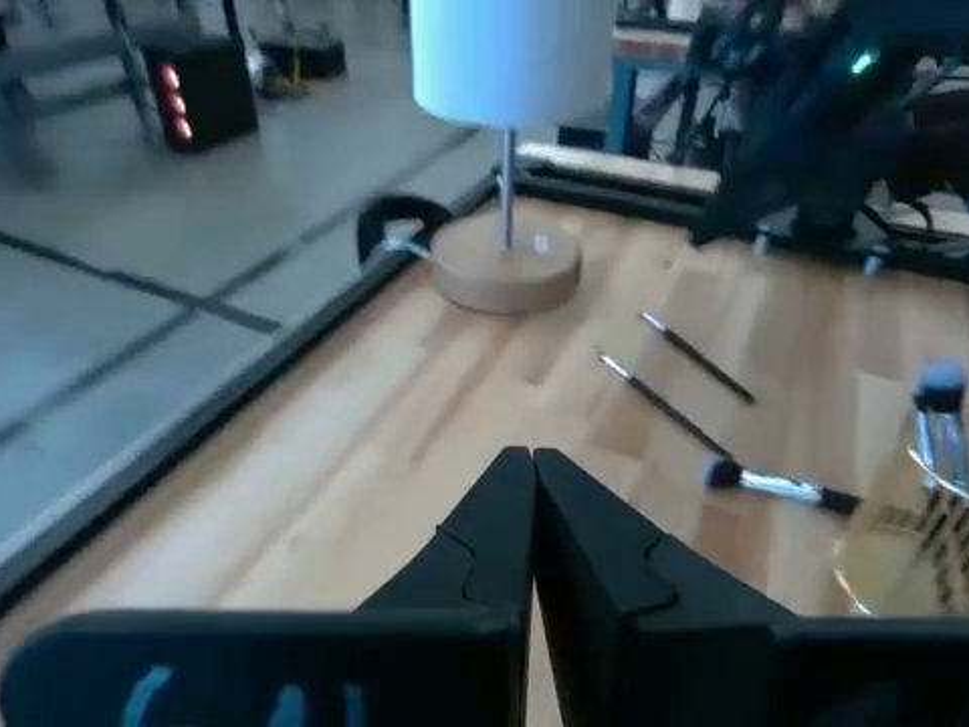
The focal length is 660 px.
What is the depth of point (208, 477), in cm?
43.0
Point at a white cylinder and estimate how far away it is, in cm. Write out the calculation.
Location: (509, 53)
Endpoints: (414, 64), (608, 64)
Size in the image = 608 - 414 = 194 px
Physical size ~ 14.6 cm
Depth = focal length * physical size / size in the image = 660 * 14.6 / 194 = 49.7 cm
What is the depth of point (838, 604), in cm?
35.5
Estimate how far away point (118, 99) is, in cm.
395.9
